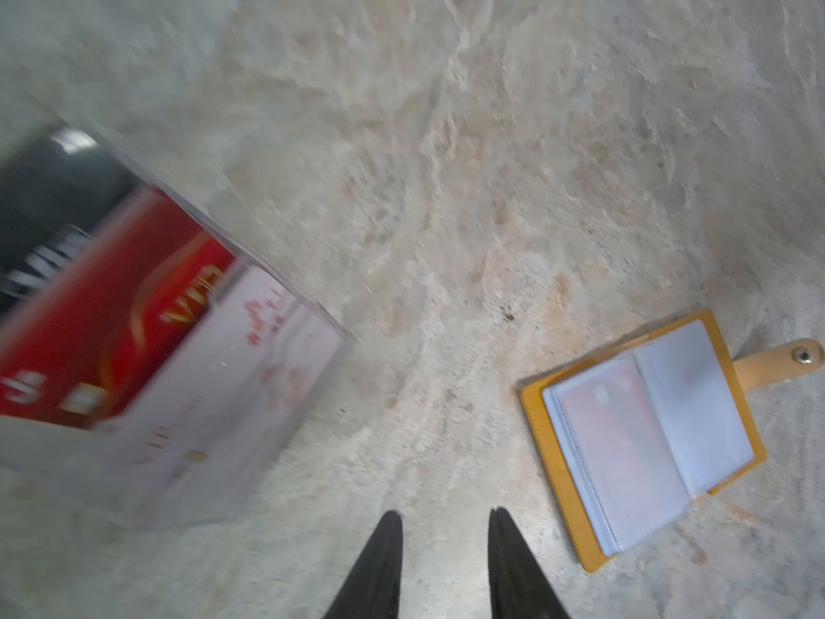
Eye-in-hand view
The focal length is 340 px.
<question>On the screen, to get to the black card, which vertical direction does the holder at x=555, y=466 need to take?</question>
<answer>up</answer>
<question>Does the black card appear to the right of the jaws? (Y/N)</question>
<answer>N</answer>
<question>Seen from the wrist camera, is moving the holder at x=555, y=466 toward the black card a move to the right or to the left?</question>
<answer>left</answer>
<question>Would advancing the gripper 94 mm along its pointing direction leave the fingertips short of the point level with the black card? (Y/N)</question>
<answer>N</answer>
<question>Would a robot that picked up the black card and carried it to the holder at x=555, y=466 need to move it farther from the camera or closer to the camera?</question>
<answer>farther</answer>
